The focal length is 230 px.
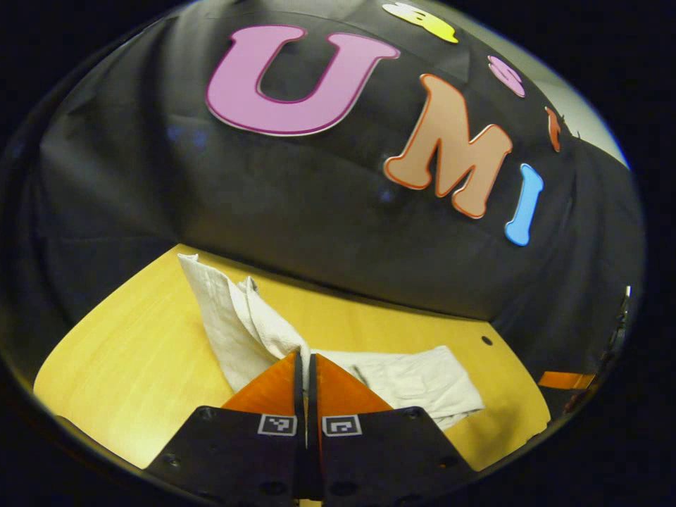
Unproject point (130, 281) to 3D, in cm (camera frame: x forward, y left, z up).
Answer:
(29.2, 39.2, -5.9)

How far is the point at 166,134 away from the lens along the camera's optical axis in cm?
27.6

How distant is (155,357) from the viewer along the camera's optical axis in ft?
0.664

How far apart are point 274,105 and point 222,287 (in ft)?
1.081

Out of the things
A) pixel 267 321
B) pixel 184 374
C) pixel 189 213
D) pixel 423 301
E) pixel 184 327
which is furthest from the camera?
pixel 423 301

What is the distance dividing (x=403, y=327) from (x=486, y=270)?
29.0cm

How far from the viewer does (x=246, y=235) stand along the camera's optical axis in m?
0.424

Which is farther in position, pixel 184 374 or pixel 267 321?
pixel 184 374

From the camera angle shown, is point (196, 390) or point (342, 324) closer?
point (196, 390)

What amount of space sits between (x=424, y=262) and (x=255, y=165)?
16.26 inches

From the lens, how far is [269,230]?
42.0 cm

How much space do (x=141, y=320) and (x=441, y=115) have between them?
0.653 m

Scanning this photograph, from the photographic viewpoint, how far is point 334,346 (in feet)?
1.215

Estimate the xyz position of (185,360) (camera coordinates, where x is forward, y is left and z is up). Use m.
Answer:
(0.227, 0.207, -0.172)

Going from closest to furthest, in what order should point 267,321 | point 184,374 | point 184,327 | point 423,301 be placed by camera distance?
point 267,321 → point 184,374 → point 184,327 → point 423,301

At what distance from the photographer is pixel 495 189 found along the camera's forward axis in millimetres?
398

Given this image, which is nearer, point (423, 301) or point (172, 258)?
point (172, 258)

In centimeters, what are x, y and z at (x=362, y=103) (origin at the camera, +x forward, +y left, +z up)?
(29.3, -5.1, 28.1)

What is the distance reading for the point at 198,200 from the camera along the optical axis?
370 mm

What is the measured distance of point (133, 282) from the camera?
0.294 m

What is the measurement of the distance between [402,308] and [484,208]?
353 mm

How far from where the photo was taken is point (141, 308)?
258mm

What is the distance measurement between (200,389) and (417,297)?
518 mm
